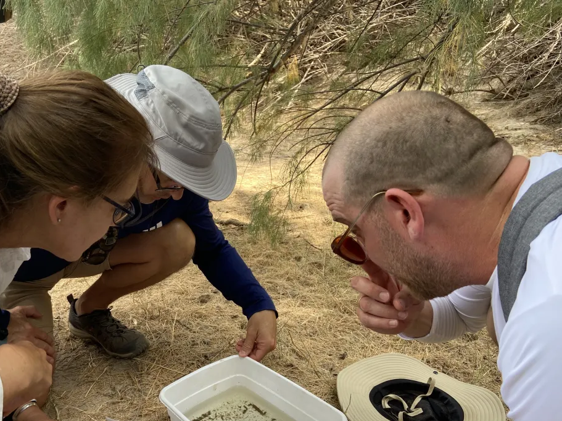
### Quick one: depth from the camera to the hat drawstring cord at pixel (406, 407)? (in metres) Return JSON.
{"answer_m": 1.73}

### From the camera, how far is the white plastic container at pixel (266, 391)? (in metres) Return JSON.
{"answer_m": 1.74}

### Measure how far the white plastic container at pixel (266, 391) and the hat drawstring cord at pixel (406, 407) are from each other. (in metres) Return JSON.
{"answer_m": 0.30}

